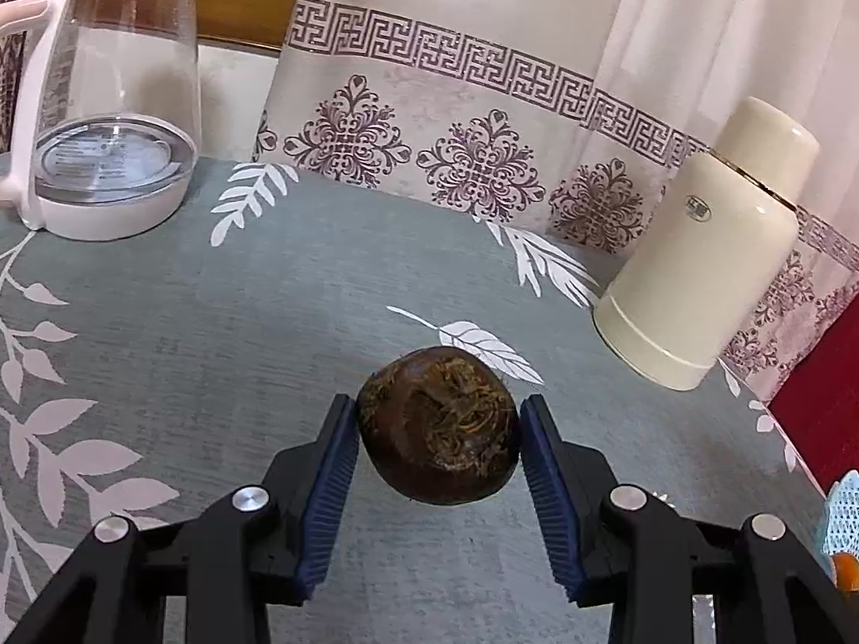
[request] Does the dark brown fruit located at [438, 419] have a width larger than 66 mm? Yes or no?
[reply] no
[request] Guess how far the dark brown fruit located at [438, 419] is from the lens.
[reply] 110 mm
